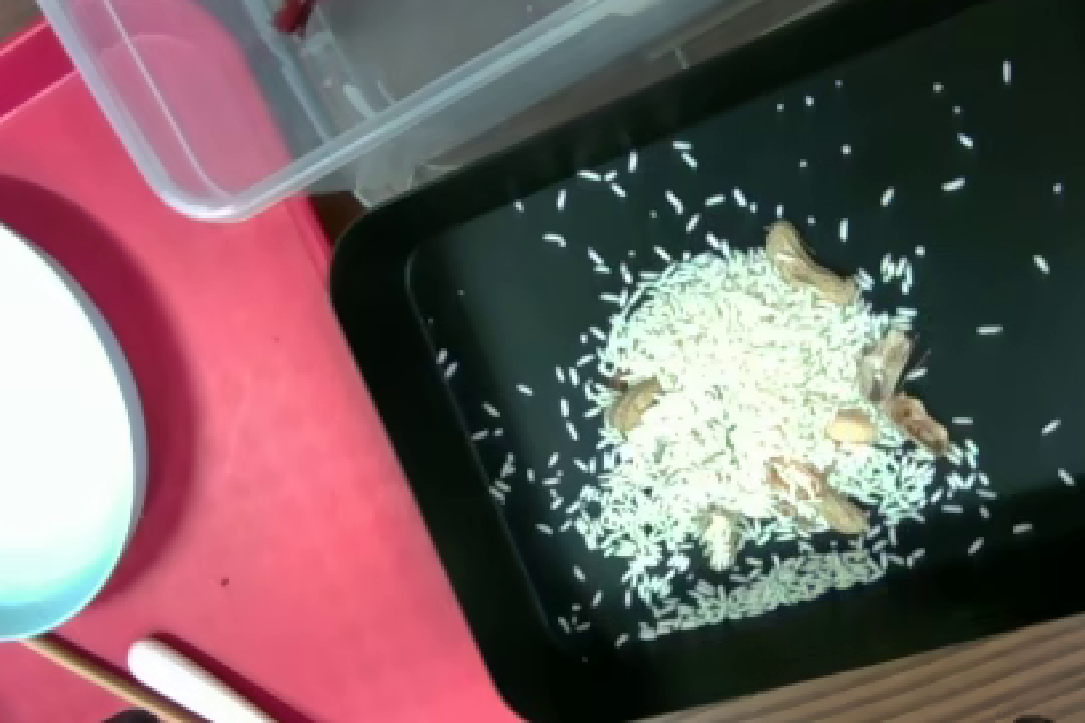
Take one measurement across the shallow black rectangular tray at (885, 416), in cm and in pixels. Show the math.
True size ≈ 19.4 cm
Opposite edges: (789, 26), (942, 643)
Size in the image = √((942 - 789)² + (643 - 26)²) = 636 px
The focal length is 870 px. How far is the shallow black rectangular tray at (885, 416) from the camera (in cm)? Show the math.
Distance = focal length · true size / size in the image = 870 · 19.4 / 636 = 26.5 cm
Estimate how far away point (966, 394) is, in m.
0.28
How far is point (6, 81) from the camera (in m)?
0.31
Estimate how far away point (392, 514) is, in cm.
33.0
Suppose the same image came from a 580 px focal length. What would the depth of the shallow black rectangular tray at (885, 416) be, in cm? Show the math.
Distance = focal length · true size / size in the image = 580 · 19.4 / 636 = 17.7 cm
